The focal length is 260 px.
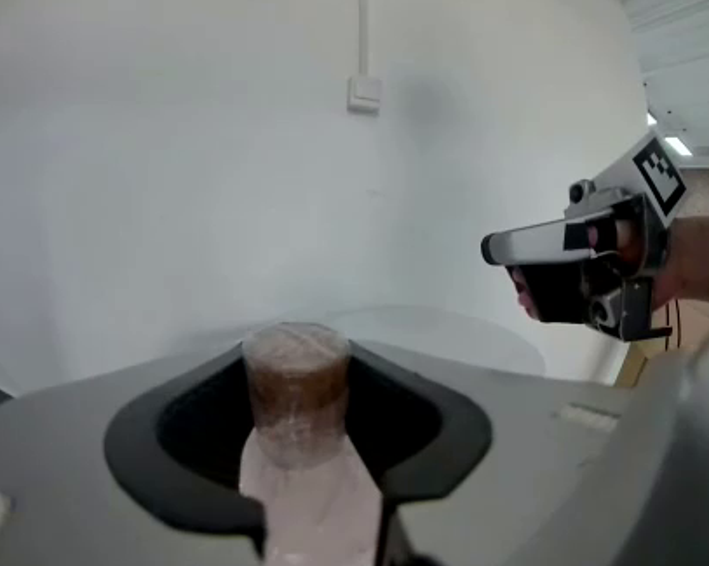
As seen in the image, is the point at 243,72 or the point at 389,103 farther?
the point at 389,103

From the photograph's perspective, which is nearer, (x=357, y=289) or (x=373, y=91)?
(x=373, y=91)

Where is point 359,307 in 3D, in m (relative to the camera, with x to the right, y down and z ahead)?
(0.015, 0.070, 0.779)

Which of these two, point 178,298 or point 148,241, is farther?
point 178,298

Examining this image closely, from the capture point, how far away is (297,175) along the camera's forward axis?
0.613 metres

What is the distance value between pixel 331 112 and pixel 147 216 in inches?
22.48

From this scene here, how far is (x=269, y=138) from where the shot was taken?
0.562 m

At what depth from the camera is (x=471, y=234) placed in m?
0.814

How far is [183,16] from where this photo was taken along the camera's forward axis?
37.1 cm

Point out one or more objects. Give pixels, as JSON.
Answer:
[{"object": "small clear bottle", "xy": [305, 488]}, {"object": "brown cap", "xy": [297, 373]}]

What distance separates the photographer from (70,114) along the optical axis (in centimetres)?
36.1

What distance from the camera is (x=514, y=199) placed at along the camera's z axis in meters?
0.830

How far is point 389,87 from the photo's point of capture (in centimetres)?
60.3

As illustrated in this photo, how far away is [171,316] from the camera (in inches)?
25.20

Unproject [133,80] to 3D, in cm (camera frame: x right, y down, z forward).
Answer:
(-57.2, -50.9, 39.7)

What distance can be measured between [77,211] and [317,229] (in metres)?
0.698

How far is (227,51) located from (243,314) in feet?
2.381

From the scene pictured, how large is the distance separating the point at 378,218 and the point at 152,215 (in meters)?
0.615
